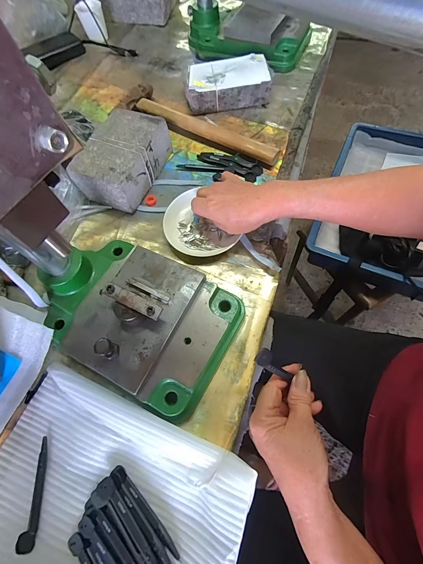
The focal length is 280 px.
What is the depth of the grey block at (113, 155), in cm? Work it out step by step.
Edges: (152, 115), (95, 202)
Physical size ~ 16.7 cm
Apparent size = sqrt((152 - 95)**2 + (202 - 115)**2) = 104 px
Depth = focal length * physical size / apparent size = 280 * 16.7 / 104 = 45.0 cm
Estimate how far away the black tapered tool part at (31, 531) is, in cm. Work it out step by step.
Edges: (47, 438), (17, 555)
Physical size ~ 12.7 cm
Apparent size = sqrt((47 - 17)**2 + (555 - 438)**2) = 121 px
Depth = focal length * physical size / apparent size = 280 * 12.7 / 121 = 29.4 cm
